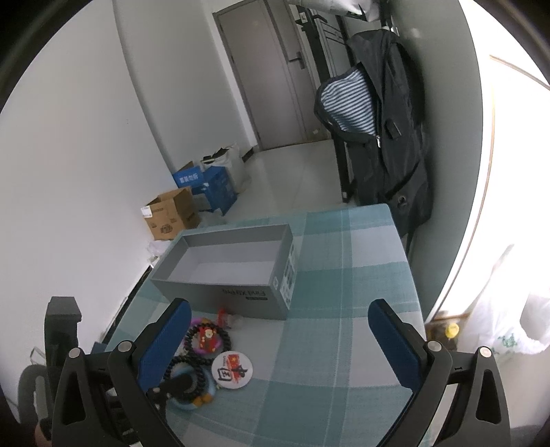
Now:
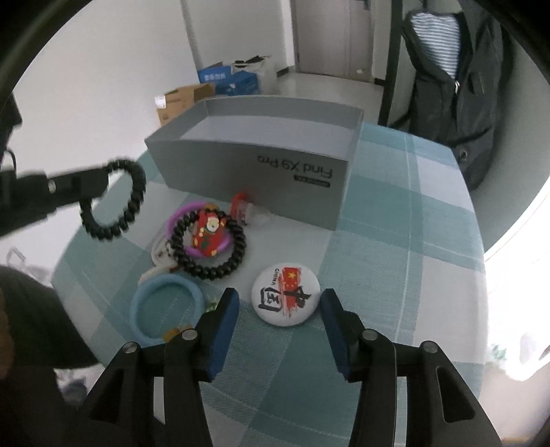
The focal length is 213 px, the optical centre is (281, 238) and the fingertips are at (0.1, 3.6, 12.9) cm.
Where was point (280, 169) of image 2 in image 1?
[237, 295]
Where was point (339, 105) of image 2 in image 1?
[270, 225]
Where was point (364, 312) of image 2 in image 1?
[308, 370]
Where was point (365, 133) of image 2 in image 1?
[308, 227]
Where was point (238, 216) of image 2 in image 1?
[223, 324]
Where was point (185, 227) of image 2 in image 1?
[191, 336]
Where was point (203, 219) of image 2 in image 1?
[202, 331]
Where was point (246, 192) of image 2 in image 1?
[225, 307]
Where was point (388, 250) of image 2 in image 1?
[324, 323]
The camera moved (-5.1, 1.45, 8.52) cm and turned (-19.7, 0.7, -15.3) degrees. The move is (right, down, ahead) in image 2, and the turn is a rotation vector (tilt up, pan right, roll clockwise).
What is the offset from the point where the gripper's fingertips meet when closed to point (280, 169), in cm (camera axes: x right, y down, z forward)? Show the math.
Match in image 1: (237, 295)
Lens distortion: too large to triangulate
Depth ≈ 12.6 cm
Right of the camera ≈ 0.0 cm
Down from the camera ≈ -4.3 cm
Offset = (right, down, depth) - fingertips = (0.0, -4.3, 12.6) - (0.1, 3.6, 12.9) = (-0.1, -7.9, -0.3) cm
Between the fingers? no
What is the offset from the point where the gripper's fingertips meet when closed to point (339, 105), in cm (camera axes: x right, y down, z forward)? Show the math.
Match in image 1: (270, 225)
Lens distortion: too large to triangulate
Depth ≈ 15.7 cm
Right of the camera ≈ 5.2 cm
Down from the camera ≈ -11.9 cm
Offset = (right, down, depth) - fingertips = (5.2, -11.9, 15.7) - (0.1, 3.6, 12.9) = (5.1, -15.5, 2.8) cm
Between the fingers? no
